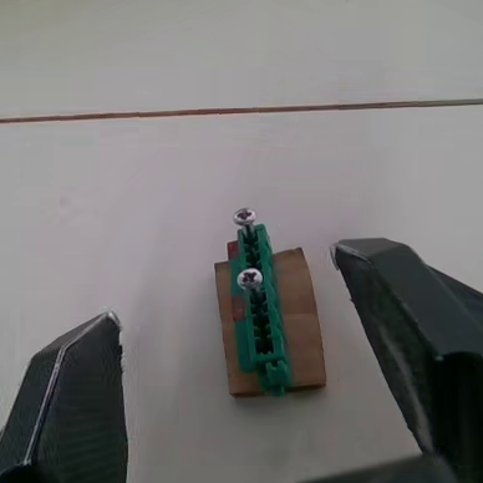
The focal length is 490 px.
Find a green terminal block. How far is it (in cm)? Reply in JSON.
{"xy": [260, 335], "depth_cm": 10.9}
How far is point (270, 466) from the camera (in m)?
0.109
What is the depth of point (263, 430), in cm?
11.4
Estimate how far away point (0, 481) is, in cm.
6.3
